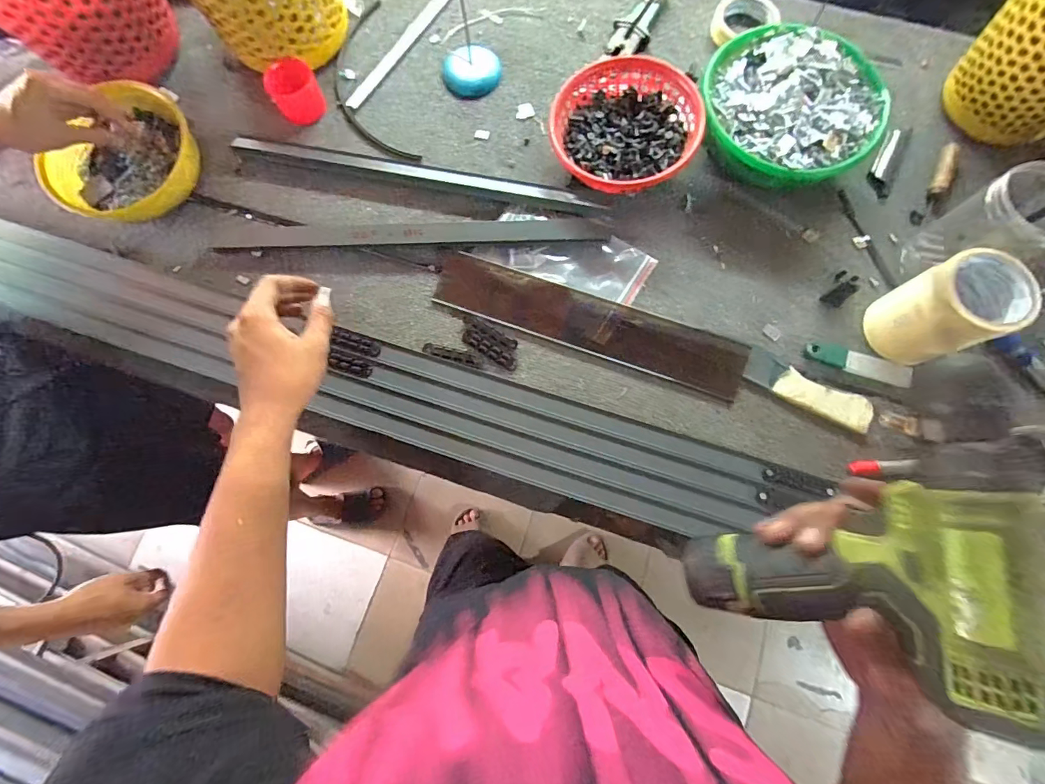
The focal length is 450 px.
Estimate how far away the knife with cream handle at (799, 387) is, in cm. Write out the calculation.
Opposite edges: (746, 363), (872, 422)
Physical span ≈ 17.1 cm
Span in pixels = sqrt((872 - 746)^2 + (422 - 363)^2) = 139 px
Distance from the camera = focal length * physical span / span in pixels = 450 * 17.1 / 139 = 55.4 cm
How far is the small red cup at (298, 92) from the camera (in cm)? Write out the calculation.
Opposite edges: (276, 61), (315, 123)
Physical span ≈ 10.4 cm
Span in pixels = sqrt((315 - 276)^2 + (123 - 61)^2) = 73 px
Distance from the camera = focal length * physical span / span in pixels = 450 * 10.4 / 73 = 64.1 cm
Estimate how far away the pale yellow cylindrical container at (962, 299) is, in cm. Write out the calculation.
Opposite edges: (862, 333), (1035, 277)
Physical span ≈ 20.7 cm
Span in pixels = sqrt((1035 - 862)^2 + (333 - 277)^2) = 182 px
Distance from the camera = focal length * physical span / span in pixels = 450 * 20.7 / 182 = 51.2 cm
